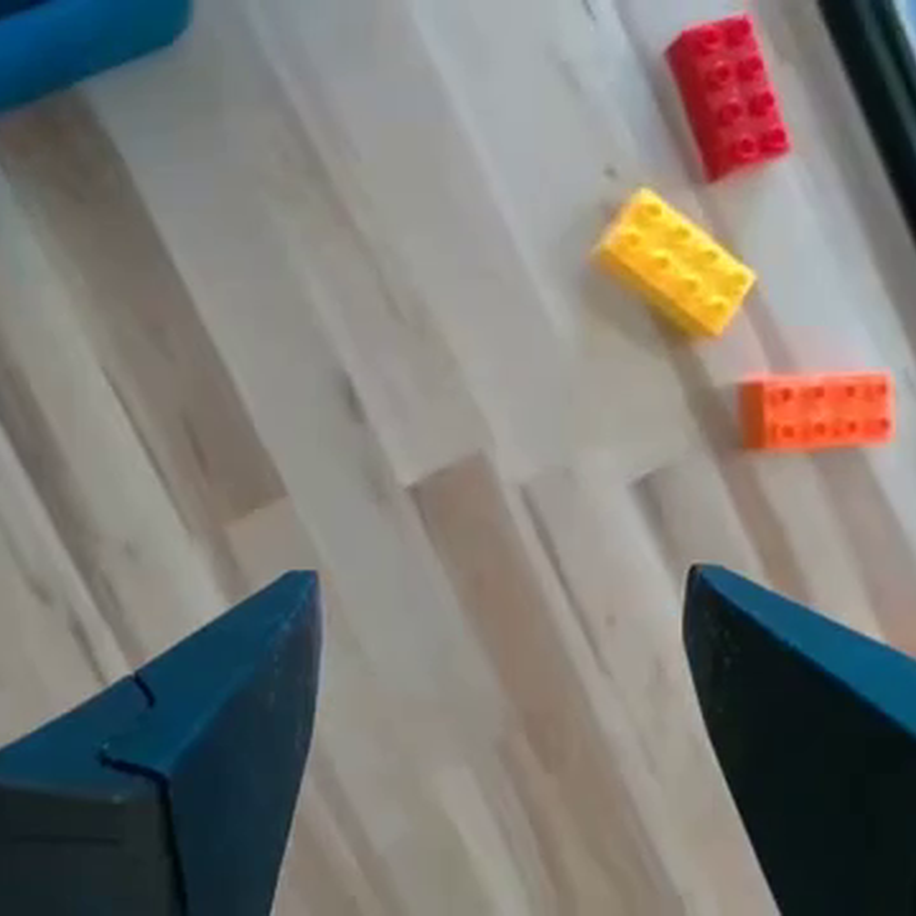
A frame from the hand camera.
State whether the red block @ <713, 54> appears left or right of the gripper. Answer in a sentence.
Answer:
To bring the tool in line with the red block @ <713, 54>, nudge it right.
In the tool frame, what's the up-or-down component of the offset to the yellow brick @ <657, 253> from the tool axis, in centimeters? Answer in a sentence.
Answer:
In the end effector frame, the vertical misalignment between the approach axis and the yellow brick @ <657, 253> is 1.5 cm up.
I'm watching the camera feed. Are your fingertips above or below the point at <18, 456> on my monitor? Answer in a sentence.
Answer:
The fingertips appear below the point at <18, 456> in the picture.
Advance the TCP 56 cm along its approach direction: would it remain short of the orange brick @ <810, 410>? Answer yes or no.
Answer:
No
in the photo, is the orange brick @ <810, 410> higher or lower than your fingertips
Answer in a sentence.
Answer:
In the photo, the orange brick @ <810, 410> appears higher than the fingertips.
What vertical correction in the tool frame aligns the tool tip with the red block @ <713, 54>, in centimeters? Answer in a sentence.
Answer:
In the gripper's frame, the red block @ <713, 54> sits relative to its pointing line, up or down, at 9.6 cm up.
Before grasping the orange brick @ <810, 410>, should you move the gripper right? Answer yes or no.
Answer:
Yes
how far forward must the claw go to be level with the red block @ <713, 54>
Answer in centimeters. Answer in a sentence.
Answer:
Measured along the approach axis, the fingertips are short of the red block @ <713, 54> by 30.1 cm.
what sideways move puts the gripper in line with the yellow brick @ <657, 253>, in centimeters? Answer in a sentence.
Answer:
Seen from the wrist camera, the yellow brick @ <657, 253> is offset from the fingertips by 8.3 cm to the right.
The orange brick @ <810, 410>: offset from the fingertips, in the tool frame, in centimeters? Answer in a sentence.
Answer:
Using the gripper's own axes, the move from the fingertips to the orange brick @ <810, 410> is 15.5 cm to the right, 5.2 cm down and 25.5 cm forward.
